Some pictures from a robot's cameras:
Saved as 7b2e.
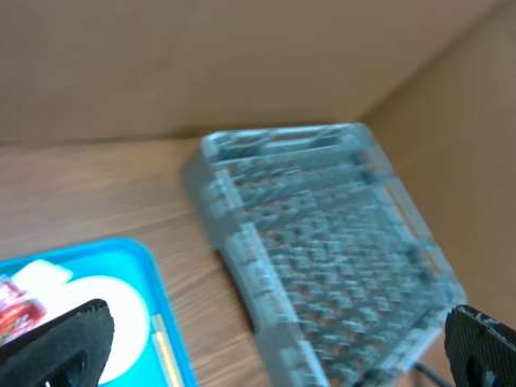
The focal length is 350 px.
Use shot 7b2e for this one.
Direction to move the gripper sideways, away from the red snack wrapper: right.
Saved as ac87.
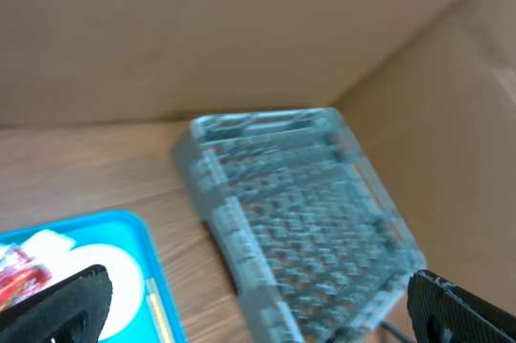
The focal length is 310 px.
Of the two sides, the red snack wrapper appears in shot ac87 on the left.
